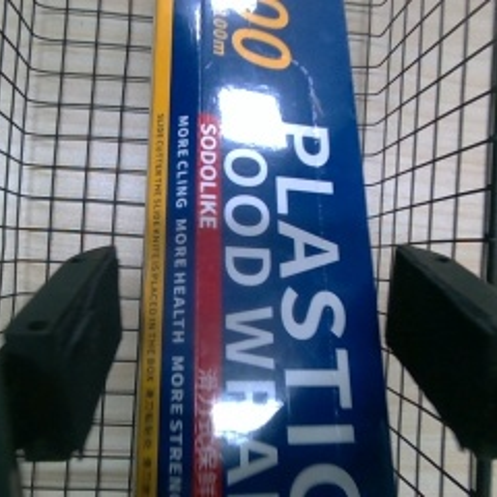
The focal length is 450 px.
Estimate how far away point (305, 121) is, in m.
0.103
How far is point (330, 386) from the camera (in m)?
0.076
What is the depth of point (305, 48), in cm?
10.9
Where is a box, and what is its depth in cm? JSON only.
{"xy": [264, 419], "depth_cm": 7.3}
